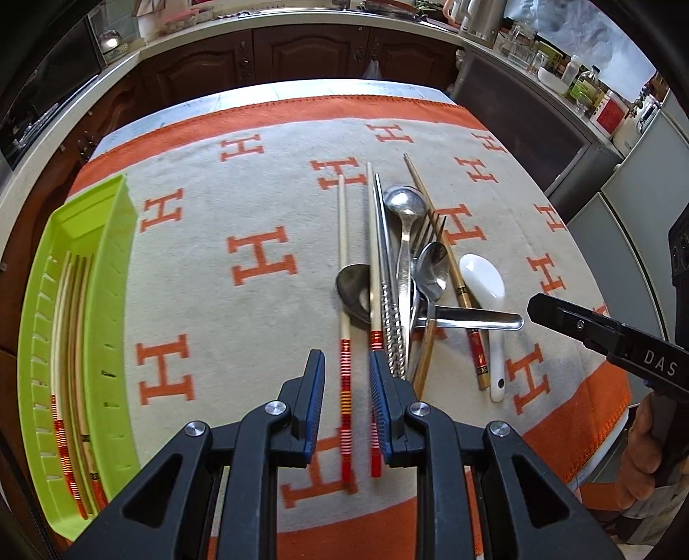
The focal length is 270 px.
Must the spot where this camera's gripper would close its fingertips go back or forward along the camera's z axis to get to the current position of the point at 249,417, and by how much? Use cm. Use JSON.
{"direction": "back", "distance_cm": 5.7}

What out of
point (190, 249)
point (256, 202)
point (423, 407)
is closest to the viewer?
point (423, 407)

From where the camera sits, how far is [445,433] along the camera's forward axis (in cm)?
6.5

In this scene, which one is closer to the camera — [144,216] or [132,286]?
[132,286]

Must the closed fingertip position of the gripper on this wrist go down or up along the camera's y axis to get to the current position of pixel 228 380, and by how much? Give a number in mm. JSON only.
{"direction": "down", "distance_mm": 20}

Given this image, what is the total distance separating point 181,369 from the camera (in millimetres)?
145

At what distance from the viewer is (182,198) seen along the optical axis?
204mm

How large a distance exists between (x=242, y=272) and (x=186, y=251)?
0.054 meters

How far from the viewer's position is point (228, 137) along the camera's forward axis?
0.246 metres

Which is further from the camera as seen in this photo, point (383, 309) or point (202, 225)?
point (202, 225)

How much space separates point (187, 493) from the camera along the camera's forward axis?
42 millimetres

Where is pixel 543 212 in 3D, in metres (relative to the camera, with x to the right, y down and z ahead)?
(0.261, -0.103, 0.259)

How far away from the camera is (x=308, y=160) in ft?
0.776

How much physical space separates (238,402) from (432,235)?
0.189m

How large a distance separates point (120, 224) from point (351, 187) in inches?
8.16

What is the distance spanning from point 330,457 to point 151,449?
0.122m

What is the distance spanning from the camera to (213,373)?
0.484 ft

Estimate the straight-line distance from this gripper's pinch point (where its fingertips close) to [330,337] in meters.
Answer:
0.037

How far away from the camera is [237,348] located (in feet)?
0.513

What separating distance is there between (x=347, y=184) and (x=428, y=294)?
12.4cm

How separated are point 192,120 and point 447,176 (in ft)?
1.118

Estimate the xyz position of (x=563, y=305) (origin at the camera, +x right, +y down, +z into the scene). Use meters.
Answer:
(0.129, 0.008, 0.114)

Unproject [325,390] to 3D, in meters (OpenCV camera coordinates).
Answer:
(-0.011, 0.060, 0.152)

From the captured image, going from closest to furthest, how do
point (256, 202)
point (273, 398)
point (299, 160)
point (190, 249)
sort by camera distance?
point (273, 398)
point (190, 249)
point (256, 202)
point (299, 160)

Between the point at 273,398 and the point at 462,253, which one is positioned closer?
the point at 273,398

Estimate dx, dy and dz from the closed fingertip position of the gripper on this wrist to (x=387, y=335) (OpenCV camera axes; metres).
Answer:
(0.027, -0.009, 0.023)

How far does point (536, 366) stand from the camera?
17.0 centimetres
